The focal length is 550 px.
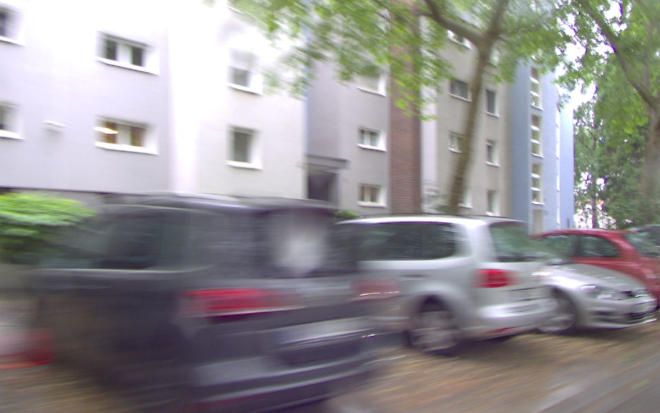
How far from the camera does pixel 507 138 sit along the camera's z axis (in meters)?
32.8

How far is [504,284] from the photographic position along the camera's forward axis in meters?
6.29

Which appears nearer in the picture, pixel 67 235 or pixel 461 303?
pixel 67 235

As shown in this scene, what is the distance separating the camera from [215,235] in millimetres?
3451

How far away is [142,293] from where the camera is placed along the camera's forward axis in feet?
12.5

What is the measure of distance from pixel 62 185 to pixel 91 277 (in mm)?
13635

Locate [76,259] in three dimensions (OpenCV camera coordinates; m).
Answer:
(-2.61, 0.52, 5.37)

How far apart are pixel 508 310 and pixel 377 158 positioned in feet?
72.0

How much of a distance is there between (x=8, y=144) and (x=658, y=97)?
23674 millimetres

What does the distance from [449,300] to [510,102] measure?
95.1 feet

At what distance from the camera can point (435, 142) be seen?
27839 mm

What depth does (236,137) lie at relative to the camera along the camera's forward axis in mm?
20365

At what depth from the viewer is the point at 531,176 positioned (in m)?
32.8

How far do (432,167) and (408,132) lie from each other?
6.67ft

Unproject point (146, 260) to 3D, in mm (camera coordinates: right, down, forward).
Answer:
(-1353, 380, 3897)

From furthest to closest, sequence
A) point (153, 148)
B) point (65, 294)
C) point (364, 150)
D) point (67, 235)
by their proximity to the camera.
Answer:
point (364, 150)
point (153, 148)
point (67, 235)
point (65, 294)

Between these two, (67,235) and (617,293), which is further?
(617,293)

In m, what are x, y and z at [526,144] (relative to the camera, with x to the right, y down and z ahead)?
(11.22, -3.41, 33.03)

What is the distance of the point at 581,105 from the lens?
61.0 meters

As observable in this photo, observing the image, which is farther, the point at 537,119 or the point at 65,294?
the point at 537,119

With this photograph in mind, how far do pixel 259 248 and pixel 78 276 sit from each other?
7.10 feet

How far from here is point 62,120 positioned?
16.6m

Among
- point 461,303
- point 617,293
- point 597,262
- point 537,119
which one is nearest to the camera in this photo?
point 461,303
